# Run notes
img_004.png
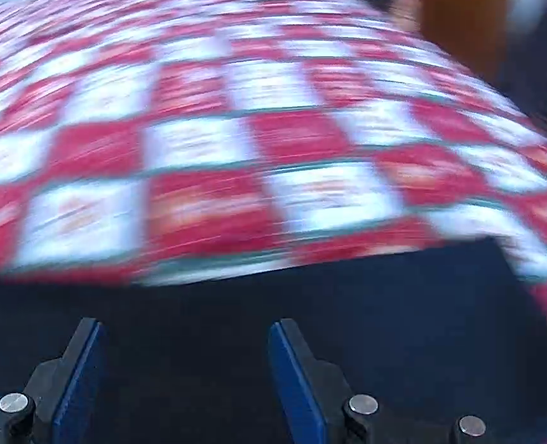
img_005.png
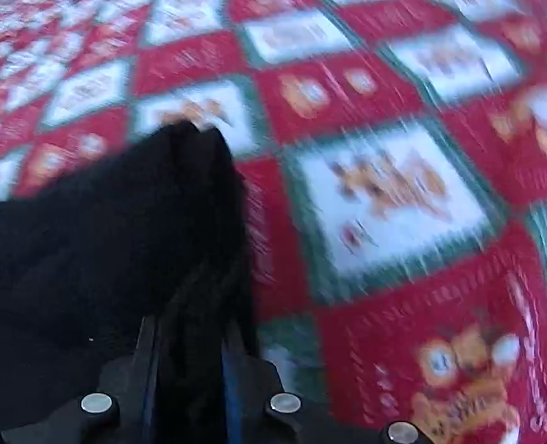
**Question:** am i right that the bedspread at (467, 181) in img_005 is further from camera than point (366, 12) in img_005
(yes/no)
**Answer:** No.

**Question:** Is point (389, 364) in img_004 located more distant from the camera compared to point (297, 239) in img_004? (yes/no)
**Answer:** No.

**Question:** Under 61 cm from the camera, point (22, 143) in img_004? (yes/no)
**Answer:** Yes.

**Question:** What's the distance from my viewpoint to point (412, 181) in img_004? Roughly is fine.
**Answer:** Roughly 30 cm.

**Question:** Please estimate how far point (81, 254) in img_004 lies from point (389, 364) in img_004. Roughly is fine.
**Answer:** Roughly 20 cm.

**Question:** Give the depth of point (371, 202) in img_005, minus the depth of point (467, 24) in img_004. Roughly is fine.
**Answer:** -183 cm.

